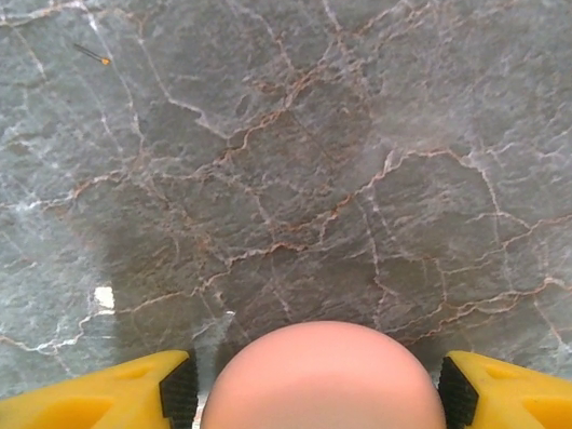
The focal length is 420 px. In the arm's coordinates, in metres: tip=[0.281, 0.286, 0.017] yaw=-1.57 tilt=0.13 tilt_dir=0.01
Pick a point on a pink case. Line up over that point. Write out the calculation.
Pink case: at (324, 383)
Where the gripper would land: (316, 370)
Gap right in the image: about 0.002 m
Gap up in the image: about 0.012 m, after correcting for the viewing angle (in raw pixels, the point is below the landing spot)
Image right, in the arm's axes = (cos(yaw), sin(yaw)) = (cos(-1.57), sin(-1.57)) = (0.001, -1.000)
Image up, in the arm's axes = (-sin(yaw), cos(yaw)) = (1.000, 0.001)
Move = gap right * image right + gap up * image up = 0.002 * (0.001, -1.000) + 0.012 * (1.000, 0.001) = (0.012, -0.002) m
New position = tip + move = (0.281, 0.286) + (0.012, -0.002) = (0.293, 0.284) m
Length of the move = sqrt(0.012^2 + (-0.002)^2) = 0.012 m
Lined up already (within 0.02 m)? 0.012 < 0.02, so yes
